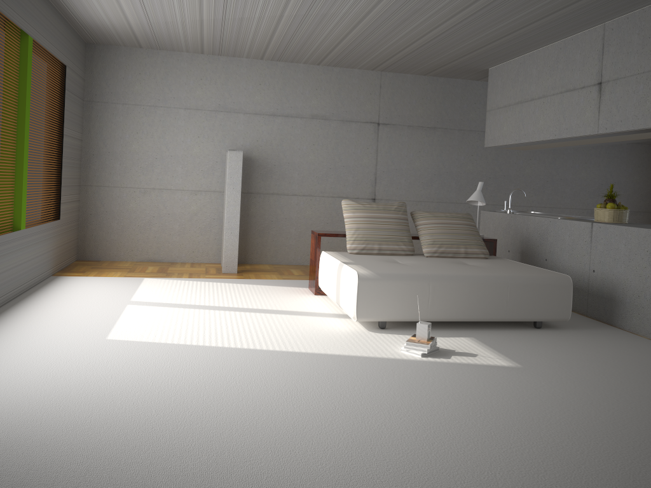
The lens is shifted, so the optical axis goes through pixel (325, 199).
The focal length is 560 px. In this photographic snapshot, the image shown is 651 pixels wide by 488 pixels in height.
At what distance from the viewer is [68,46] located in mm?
7121

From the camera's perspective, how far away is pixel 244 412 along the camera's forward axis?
121 inches

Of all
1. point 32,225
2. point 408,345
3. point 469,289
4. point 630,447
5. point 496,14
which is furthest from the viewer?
point 32,225

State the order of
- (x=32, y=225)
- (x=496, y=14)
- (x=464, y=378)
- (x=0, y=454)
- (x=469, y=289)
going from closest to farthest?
(x=0, y=454) → (x=464, y=378) → (x=469, y=289) → (x=496, y=14) → (x=32, y=225)

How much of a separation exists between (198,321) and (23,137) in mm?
2582

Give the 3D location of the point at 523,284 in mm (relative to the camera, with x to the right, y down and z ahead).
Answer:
(1840, 793, 5223)

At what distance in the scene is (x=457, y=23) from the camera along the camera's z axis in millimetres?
6250

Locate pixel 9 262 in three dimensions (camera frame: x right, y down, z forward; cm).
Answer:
(-298, 60, 529)

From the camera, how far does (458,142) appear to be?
9328mm

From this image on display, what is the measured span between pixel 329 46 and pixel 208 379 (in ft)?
17.0

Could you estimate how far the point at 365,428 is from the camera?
2935 millimetres

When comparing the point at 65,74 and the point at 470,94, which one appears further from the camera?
the point at 470,94

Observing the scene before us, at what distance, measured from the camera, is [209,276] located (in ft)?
24.2

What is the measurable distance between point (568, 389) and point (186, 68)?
22.2 feet

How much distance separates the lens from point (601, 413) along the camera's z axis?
3.31 metres

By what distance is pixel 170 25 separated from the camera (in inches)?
273

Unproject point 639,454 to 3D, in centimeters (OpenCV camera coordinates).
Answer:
(156, 127, 280)

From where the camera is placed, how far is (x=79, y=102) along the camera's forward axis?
7818 millimetres

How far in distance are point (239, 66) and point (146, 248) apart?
10.1ft

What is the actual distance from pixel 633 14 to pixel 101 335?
5734 millimetres

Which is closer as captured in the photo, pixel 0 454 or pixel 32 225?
pixel 0 454

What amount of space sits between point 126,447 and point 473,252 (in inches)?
181

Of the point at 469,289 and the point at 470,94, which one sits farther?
the point at 470,94
